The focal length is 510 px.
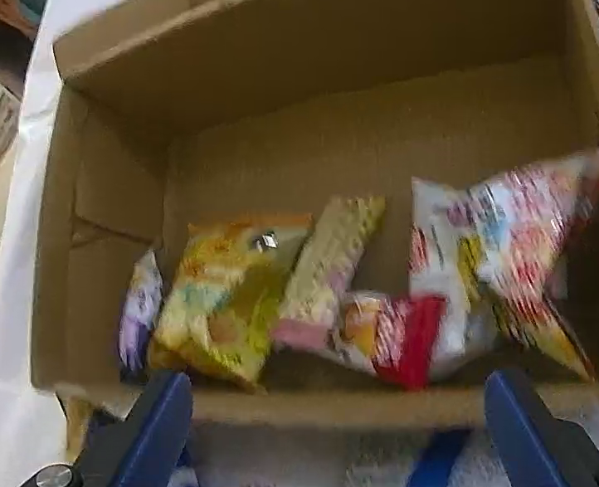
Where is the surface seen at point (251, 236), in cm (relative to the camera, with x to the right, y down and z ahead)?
(-2.6, -0.4, 27.4)

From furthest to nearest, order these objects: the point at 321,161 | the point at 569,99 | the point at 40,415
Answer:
the point at 40,415
the point at 321,161
the point at 569,99

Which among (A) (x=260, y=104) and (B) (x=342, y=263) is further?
(A) (x=260, y=104)

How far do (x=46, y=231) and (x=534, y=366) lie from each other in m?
0.250

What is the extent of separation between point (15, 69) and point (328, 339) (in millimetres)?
576

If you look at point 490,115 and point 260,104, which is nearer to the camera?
point 490,115

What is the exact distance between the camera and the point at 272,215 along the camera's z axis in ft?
0.991

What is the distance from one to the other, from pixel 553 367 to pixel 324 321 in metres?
0.104

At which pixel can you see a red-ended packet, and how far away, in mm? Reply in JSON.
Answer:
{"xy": [400, 338], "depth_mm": 215}

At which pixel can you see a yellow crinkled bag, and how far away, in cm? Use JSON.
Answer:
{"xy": [226, 300], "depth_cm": 25.0}

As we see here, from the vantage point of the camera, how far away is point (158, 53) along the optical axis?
0.828 feet

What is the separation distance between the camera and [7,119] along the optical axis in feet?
7.125

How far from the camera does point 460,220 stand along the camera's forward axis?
7.99 inches

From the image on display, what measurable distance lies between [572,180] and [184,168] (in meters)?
0.253

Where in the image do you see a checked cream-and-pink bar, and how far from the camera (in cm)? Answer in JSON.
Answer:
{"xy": [329, 267], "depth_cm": 24.9}

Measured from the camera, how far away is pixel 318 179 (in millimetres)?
293

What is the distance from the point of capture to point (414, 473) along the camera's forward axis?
0.171 m

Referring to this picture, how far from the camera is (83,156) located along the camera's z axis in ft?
0.925

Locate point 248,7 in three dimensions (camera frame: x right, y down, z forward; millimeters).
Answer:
(-25, -110, 220)

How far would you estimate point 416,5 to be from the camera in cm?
21.6
